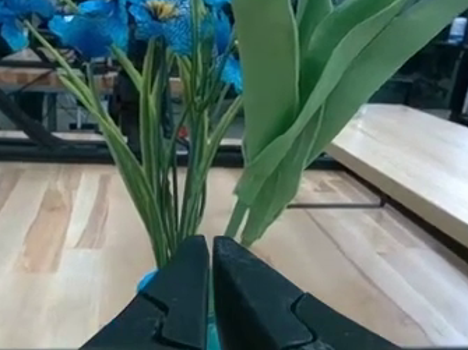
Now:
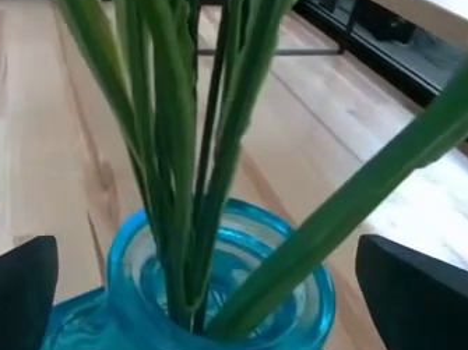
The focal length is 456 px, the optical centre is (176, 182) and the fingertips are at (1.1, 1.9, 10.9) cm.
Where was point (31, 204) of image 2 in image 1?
[113, 306]
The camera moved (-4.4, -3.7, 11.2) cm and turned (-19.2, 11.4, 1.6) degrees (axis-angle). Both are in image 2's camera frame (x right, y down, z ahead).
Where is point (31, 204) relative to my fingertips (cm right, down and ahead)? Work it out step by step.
Match in image 1: (113, 306)
Lens distortion: small
Corrected for the turn = (113, 306) rotated by (19.2, -11.4, -1.6) degrees = (21, 155)
Shift in y = 155 - 204 = -49 px
Pixels from centre = 155 - 182 = -27 px
Depth = (focal length × move down - pixels from centre × move ahead) / shift = (456 × (-3.7) - (-27) × 11.2) / (-49) = (-1687.2 - (-302.4)) / (-49) = -1384.8 / (-49) = 28.3 cm
Right of the camera = (x - centre x) × depth / focal length = (31 - 176) × 28.3 / 456 = -9.0 cm
Down from the camera = (y - centre y) × depth / focal length = (204 - 182) × 28.3 / 456 = 1.4 cm
From the fingertips = (right, down, depth) - fingertips = (-9.0, 1.4, 28.3) - (1.1, 1.9, 10.9) = (-10.1, -0.5, 17.4) cm
Would the fingertips close on that exact spot? no
